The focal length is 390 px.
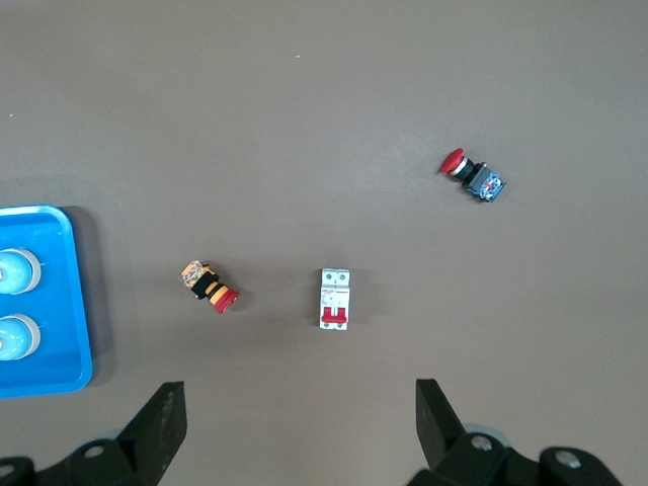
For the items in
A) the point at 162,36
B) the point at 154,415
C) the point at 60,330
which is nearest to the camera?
the point at 154,415

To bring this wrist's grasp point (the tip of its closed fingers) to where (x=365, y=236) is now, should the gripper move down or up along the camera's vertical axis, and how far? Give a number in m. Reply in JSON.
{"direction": "up", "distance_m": 0.071}

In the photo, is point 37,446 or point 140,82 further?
point 37,446

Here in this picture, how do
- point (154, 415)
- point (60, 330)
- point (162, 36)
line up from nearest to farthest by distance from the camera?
point (154, 415), point (162, 36), point (60, 330)

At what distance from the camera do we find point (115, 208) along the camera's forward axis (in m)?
0.547

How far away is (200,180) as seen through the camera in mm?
542

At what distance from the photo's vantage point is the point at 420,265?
21.61 inches

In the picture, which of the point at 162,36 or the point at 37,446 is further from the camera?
the point at 37,446

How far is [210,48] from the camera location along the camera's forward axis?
0.524m

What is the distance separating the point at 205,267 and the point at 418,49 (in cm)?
41.1

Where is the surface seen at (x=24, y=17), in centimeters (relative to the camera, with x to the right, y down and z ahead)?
(-40.6, -30.5, 52.5)

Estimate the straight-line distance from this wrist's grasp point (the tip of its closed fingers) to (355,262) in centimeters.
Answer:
39.1

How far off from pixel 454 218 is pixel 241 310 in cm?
32.5

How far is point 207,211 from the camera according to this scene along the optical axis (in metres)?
0.546

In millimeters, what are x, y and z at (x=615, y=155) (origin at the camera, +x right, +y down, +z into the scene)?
(394, -122, 529)

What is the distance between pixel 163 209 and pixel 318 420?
1.241 feet

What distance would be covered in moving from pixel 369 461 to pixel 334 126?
490 millimetres

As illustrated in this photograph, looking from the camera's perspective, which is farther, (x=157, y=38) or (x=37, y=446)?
(x=37, y=446)

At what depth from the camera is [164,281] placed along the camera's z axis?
0.556 metres

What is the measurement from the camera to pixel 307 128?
20.98 inches

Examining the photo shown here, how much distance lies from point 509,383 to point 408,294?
0.200m

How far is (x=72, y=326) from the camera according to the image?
56.2 centimetres

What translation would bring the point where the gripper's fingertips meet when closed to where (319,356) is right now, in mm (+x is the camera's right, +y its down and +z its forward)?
(1, 102, 401)

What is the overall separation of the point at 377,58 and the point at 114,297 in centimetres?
49.6

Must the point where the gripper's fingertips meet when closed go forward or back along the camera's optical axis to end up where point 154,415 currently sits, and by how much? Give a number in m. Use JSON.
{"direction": "back", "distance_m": 0.041}

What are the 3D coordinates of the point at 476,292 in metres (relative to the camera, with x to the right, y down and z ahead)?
(0.212, 0.067, 0.552)

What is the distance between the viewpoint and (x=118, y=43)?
1.724 feet
